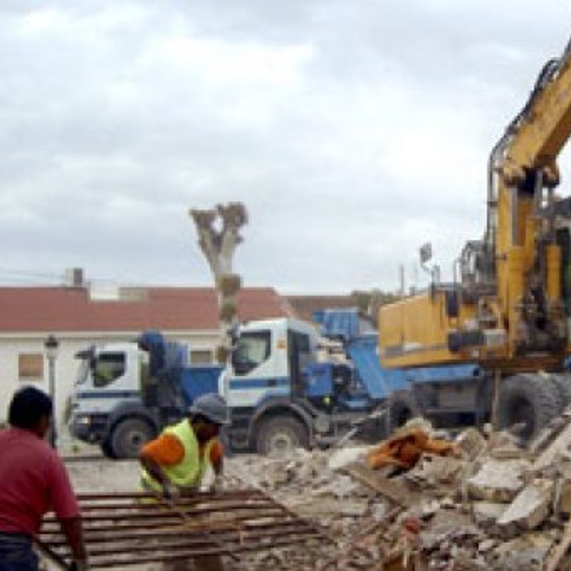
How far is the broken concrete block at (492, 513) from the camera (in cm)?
828.1
